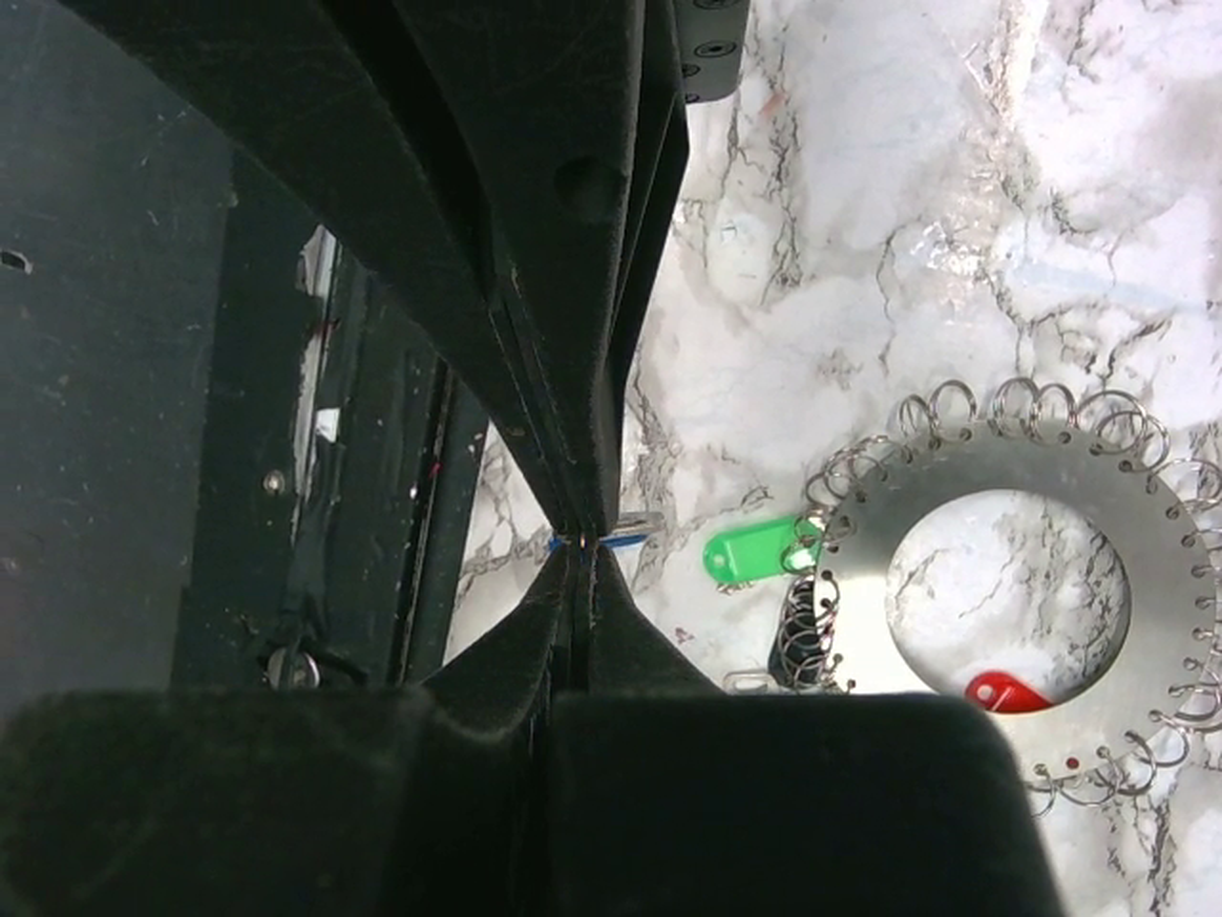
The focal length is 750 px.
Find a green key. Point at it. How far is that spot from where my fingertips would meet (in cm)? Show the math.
Where the fingertips would meet: pixel (585, 562), depth ≈ 14.9 cm
Green key: pixel (739, 554), depth ≈ 31.0 cm
Ahead = object depth - fingertip depth = 31.0 - 14.9 = 16.1 cm
Right of the fingertips ≈ 5.7 cm
Down from the fingertips ≈ 1.8 cm
Total distance = √(ahead² + right² + down²) = √(16.1² + 5.7² + 1.8²) = 17.2 cm
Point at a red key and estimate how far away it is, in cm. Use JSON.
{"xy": [999, 692], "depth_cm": 29.3}
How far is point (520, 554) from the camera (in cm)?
34.2
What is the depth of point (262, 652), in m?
0.385
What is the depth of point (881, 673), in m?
0.296
